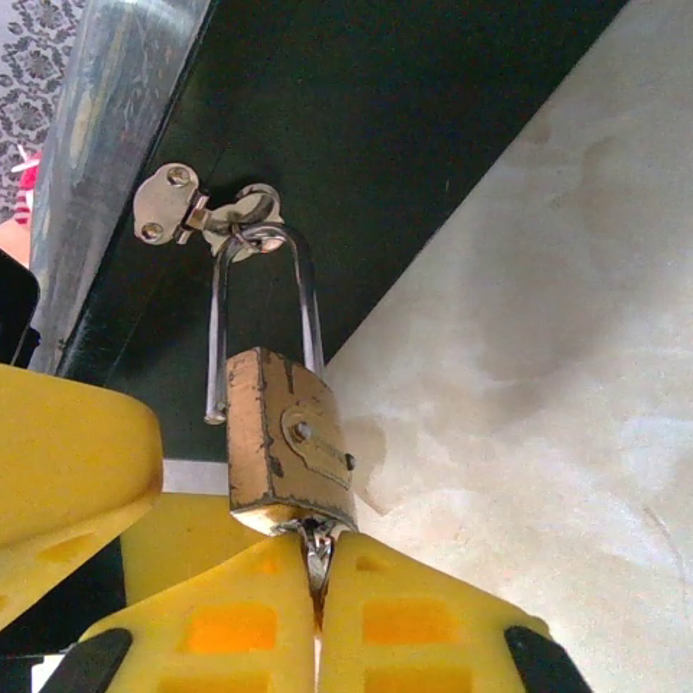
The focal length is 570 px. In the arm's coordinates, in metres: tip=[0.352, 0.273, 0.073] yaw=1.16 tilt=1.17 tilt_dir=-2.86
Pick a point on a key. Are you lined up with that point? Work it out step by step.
Key: pixel (311, 549)
Where the gripper would land if lowered vertically: (311, 567)
Offset right in the picture: about 0.009 m
Offset up in the picture: about 0.003 m
Picture right, in the arm's axes = (cos(yaw), sin(yaw)) = (cos(1.16), sin(1.16)) = (0.399, 0.917)
Picture up, in the arm's axes = (-sin(yaw), cos(yaw)) = (-0.917, 0.399)
Move = offset right * picture right + offset up * picture up = 0.009 * (0.399, 0.917) + 0.003 * (-0.917, 0.399) = (0.001, 0.009) m
New position = tip + move = (0.352, 0.273) + (0.001, 0.009) = (0.353, 0.282) m
Distance to move = sqrt(0.001^2 + 0.009^2) = 0.009 m
Lined up (within 0.02 m)? 0.009 < 0.02, so yes
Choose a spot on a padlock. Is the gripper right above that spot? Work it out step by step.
Padlock: pixel (286, 448)
Where the gripper would land if lowered vertically: (311, 567)
Offset right in the picture: about 0.009 m (measured in the arm's xy plane; from this camera angle, the point appears left of the landing spot)
Offset up in the picture: about 0.018 m
Picture right, in the arm's axes = (cos(yaw), sin(yaw)) = (cos(1.16), sin(1.16)) = (0.399, 0.917)
Picture up, in the arm's axes = (-sin(yaw), cos(yaw)) = (-0.917, 0.399)
Move = offset right * picture right + offset up * picture up = 0.009 * (0.399, 0.917) + 0.018 * (-0.917, 0.399) = (-0.013, 0.015) m
New position = tip + move = (0.352, 0.273) + (-0.013, 0.015) = (0.339, 0.288) m
Distance to move = sqrt((-0.013)^2 + 0.015^2) = 0.01985 m
Lined up (within 0.02 m)? 0.01985 < 0.02, so yes
